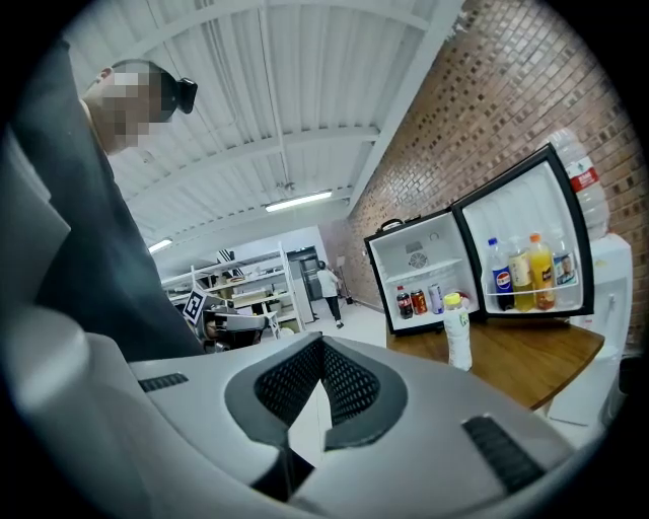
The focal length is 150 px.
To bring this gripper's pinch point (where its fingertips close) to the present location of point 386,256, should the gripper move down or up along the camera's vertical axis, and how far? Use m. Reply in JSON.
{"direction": "up", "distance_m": 0.048}

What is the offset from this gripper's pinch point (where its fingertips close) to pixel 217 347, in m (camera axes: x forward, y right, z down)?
(0.133, -0.200, 0.126)

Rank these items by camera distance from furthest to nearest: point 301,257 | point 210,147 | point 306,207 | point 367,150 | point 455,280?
point 301,257 → point 306,207 → point 367,150 → point 210,147 → point 455,280

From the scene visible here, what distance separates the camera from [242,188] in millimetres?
2358

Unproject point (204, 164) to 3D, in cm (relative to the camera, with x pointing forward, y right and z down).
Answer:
(150.7, -153.1, -118.1)

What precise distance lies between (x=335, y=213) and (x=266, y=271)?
208.5 cm

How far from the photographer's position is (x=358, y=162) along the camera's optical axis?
97.86 inches

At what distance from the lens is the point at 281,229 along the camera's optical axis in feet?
11.400

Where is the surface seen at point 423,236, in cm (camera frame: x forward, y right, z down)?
(73.7, 54.3, -10.4)

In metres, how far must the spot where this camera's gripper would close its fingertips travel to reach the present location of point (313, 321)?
4.276

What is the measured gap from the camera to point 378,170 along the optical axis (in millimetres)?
2054

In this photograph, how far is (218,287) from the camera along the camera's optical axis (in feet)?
8.808

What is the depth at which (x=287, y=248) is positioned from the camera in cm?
437.7

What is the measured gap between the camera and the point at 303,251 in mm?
4525

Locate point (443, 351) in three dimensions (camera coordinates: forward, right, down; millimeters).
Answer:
(398, 419, 331)

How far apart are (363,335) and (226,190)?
140.38 inches

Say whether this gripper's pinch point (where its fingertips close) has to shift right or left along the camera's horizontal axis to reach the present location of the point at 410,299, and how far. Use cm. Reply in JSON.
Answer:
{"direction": "right", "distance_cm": 42.5}

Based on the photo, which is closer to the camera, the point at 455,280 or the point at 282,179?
the point at 455,280

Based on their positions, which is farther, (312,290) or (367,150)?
(312,290)

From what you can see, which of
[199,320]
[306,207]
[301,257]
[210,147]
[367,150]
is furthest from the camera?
[301,257]

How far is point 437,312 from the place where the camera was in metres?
0.567

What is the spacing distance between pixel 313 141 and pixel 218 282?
317.0 centimetres

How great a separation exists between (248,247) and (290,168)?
8.947 feet

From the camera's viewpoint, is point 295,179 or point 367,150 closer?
point 367,150

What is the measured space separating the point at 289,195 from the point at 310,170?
759mm

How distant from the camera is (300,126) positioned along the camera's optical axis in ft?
5.178

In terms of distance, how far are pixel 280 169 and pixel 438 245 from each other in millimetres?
2421
